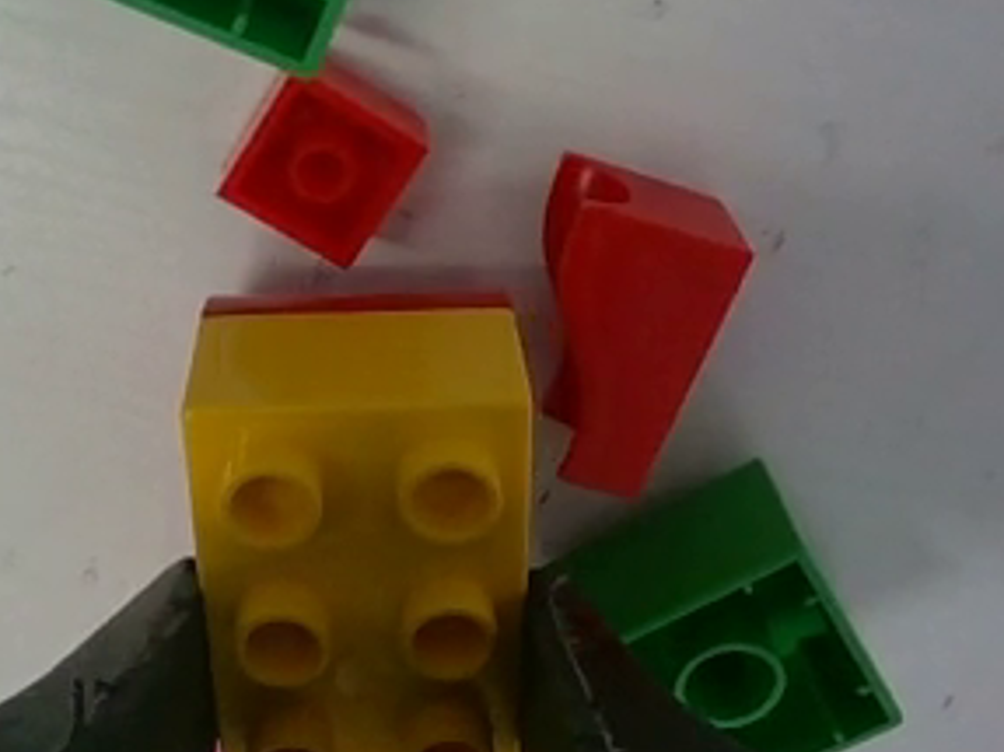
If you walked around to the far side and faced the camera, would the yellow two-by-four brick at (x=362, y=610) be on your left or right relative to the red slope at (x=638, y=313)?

right

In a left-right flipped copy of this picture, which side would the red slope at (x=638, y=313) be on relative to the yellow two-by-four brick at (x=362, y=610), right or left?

left

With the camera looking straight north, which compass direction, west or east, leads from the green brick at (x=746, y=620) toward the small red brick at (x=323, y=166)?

west

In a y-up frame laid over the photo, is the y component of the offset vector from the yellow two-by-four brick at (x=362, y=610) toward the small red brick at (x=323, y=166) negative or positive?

positive

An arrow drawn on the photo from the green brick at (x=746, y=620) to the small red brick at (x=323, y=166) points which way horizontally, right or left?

left

